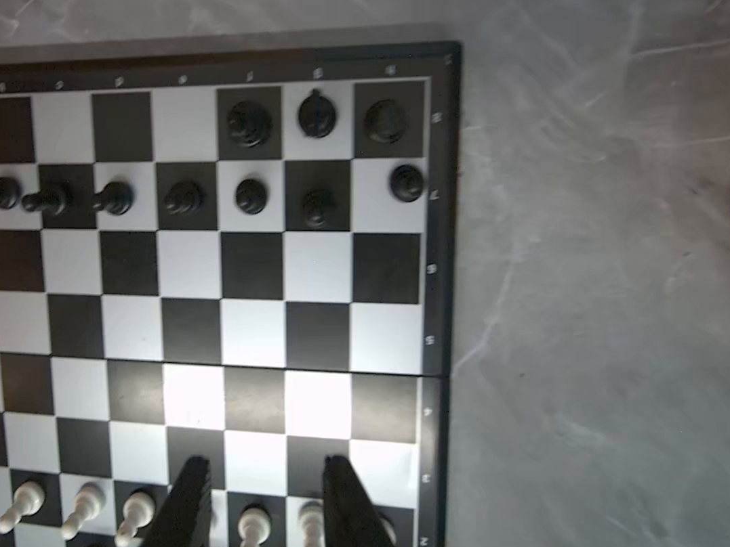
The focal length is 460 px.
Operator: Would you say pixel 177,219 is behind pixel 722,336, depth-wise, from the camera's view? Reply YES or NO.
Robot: NO
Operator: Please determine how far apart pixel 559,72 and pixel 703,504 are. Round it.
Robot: Just about 0.21 m.
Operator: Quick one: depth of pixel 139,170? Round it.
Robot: Around 0.20 m.
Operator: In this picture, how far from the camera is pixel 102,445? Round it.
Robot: That's 0.23 m.
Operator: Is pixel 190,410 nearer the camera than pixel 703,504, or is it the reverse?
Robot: That's pixel 190,410.
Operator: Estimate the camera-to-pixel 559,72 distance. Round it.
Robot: Roughly 0.22 m.
